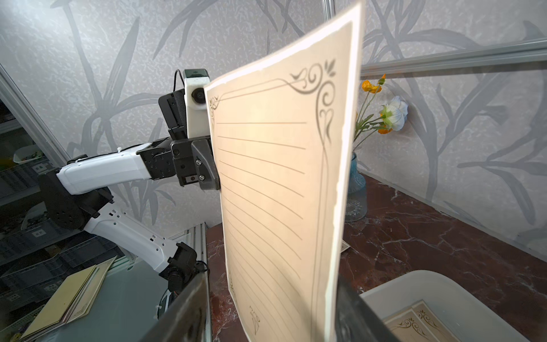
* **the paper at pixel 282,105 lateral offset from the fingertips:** Right: 0.6cm
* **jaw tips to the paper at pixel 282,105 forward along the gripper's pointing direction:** 3.1cm
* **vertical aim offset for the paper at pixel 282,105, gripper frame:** Up: 7.4cm
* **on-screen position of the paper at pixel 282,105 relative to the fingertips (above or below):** Above
